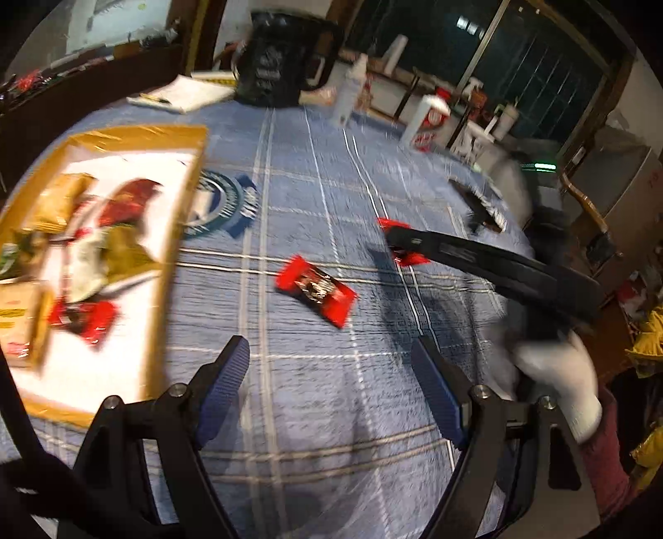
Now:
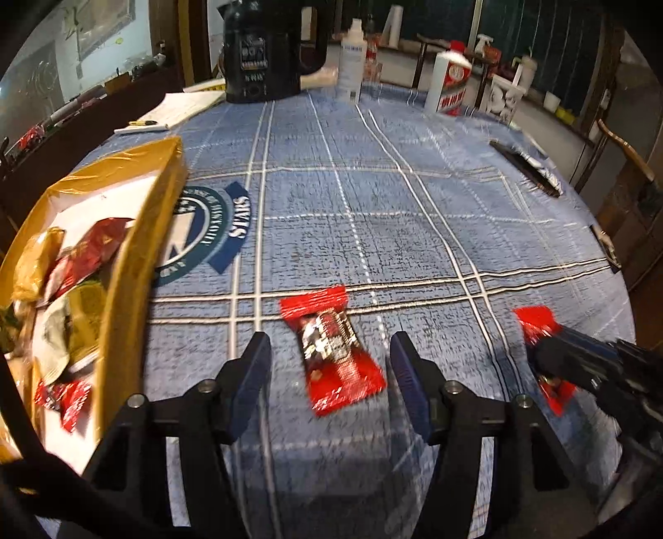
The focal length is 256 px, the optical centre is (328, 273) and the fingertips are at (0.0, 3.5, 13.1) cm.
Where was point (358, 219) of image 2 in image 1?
[334, 221]
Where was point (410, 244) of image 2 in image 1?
[367, 244]
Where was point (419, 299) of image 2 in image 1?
[369, 279]
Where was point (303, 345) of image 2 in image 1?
[294, 291]
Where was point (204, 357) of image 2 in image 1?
[221, 292]
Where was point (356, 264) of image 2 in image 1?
[329, 249]
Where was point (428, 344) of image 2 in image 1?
[372, 307]
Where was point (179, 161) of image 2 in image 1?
[204, 148]
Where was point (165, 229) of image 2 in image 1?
[190, 199]
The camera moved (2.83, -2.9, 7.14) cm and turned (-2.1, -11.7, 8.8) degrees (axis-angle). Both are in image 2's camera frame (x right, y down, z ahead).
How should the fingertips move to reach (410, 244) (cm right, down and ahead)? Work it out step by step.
Same point in image 1: (367, 244)
Lens distortion: small
With the camera's turn undone = (367, 244) rotated by (2.1, 11.7, -8.8) degrees = (417, 223)
Parallax in y = 223 - 244 = -21 px
Pixels from centre = 223 - 273 = -50 px
Depth = (focal length × move down - pixels from centre × move ahead) / parallax = (256 × (-2.9) - (-50) × 7.14) / (-21) = (-742.4 - (-357)) / (-21) = -385.4 / (-21) = 18.4 cm
Right of the camera ≈ 6.1 cm
Down from the camera ≈ -2.2 cm
Offset = (right, down, depth) - fingertips = (6.1, -2.2, 18.4) - (0.0, 3.5, 13.1) = (6.1, -5.7, 5.3) cm
Between the fingers? no
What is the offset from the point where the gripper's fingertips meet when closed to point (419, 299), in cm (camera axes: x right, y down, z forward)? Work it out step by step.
Same point in image 1: (369, 279)
Lens distortion: small
With the camera's turn undone = (369, 279) rotated by (2.1, 11.7, -8.8) degrees = (425, 259)
Parallax in y = 259 - 299 = -40 px
Pixels from centre = 259 - 273 = -14 px
Depth = (focal length × move down - pixels from centre × move ahead) / parallax = (256 × (-2.9) - (-14) × 7.14) / (-40) = (-742.4 - (-99.96)) / (-40) = -642.44 / (-40) = 16.1 cm
Right of the camera ≈ 6.0 cm
Down from the camera ≈ 1.7 cm
Offset = (right, down, depth) - fingertips = (6.0, 1.7, 16.1) - (0.0, 3.5, 13.1) = (6.0, -1.8, 3.0) cm
Between the fingers? no
